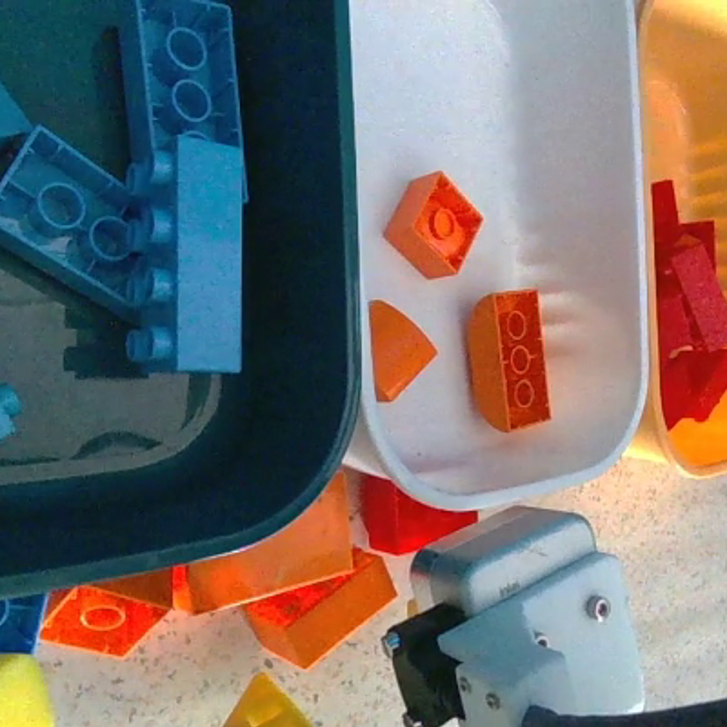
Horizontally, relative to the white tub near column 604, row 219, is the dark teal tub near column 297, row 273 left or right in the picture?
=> left
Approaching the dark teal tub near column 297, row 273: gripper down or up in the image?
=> up
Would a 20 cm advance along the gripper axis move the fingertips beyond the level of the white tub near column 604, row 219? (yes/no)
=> no
